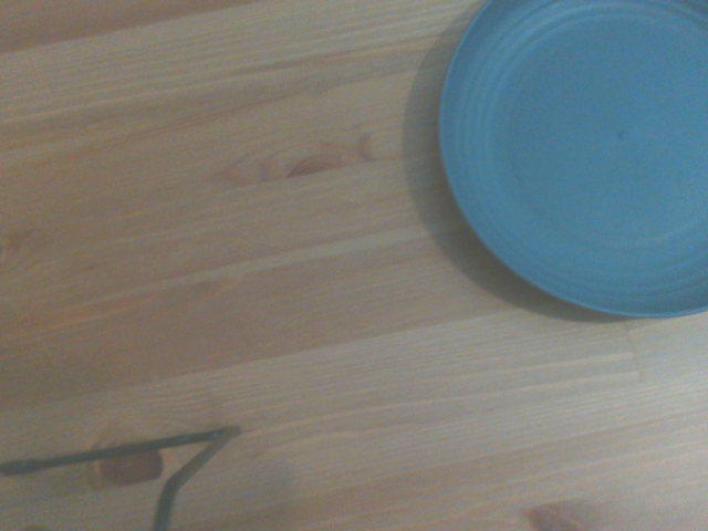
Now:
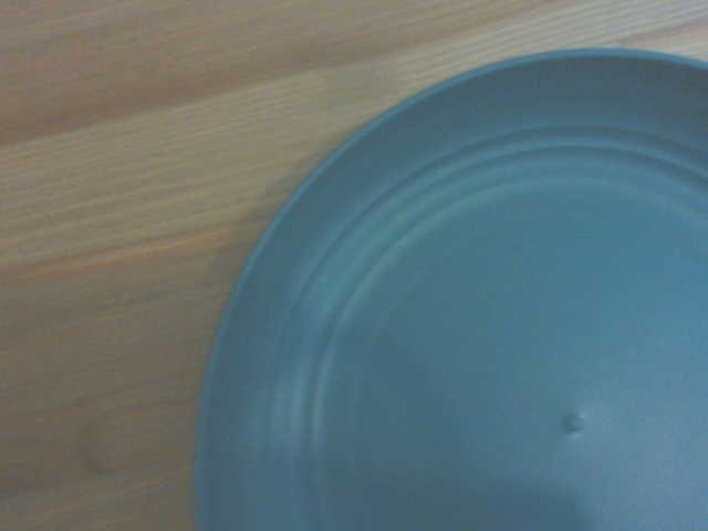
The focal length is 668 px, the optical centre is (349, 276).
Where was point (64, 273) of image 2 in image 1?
[346, 60]
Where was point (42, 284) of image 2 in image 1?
[334, 66]
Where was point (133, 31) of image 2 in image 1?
out of view
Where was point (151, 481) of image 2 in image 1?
[397, 164]
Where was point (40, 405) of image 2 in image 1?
[336, 126]
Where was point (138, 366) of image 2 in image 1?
[388, 108]
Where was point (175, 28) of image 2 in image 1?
out of view
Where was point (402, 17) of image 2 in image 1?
out of view
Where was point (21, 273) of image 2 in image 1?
[322, 60]
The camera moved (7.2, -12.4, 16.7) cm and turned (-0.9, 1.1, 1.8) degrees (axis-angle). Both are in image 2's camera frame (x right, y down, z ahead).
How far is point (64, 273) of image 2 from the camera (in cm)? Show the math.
In image 1: (346, 60)
Lens distortion: small
With the camera's turn undone = (346, 60) rotated by (0.9, -1.1, -1.8) degrees = (326, 49)
Disparity in x = 326 - 64 = 262 px
Pixels from centre = 326 - 349 = -23 px
Depth = (focal length · move right - pixels from centre · move ahead) / disparity = (668 · 7.2 - (-23) · 16.7) / 262 = (4809.6 - (-384.1)) / 262 = 5193.7 / 262 = 19.8 cm
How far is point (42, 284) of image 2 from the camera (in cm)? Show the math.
In image 1: (334, 66)
Lens distortion: small
With the camera's turn undone = (334, 66) rotated by (0.9, -1.1, -1.8) degrees = (314, 55)
Disparity in x = 314 - 42 = 272 px
Pixels from centre = 314 - 349 = -35 px
Depth = (focal length · move right - pixels from centre · move ahead) / disparity = (668 · 7.2 - (-35) · 16.7) / 272 = (4809.6 - (-584.5)) / 272 = 5394.1 / 272 = 19.8 cm
